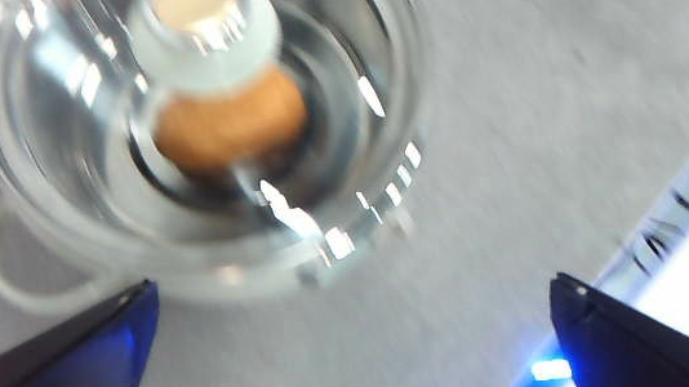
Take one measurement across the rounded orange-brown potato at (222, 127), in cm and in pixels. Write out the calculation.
Actual size: about 9.9 cm
Edge pixels: (158, 147), (304, 104)
Apparent size = sqrt((304 - 158)^2 + (147 - 104)^2) = 152 px
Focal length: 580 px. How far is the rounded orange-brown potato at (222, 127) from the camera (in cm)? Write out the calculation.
Distance = focal length * actual size / apparent size = 580 * 9.9 / 152 = 37.8 cm
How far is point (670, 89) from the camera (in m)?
0.490
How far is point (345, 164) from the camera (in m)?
0.405
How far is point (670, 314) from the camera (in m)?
0.441
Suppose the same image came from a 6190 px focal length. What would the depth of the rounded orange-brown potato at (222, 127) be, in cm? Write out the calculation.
Distance = focal length * actual size / apparent size = 6190 * 9.9 / 152 = 403.2 cm
